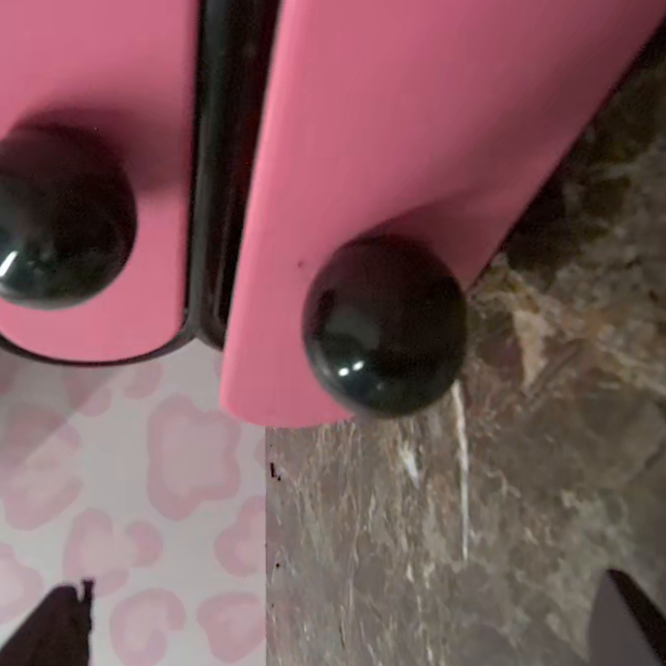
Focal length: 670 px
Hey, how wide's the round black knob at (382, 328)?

2.8 cm.

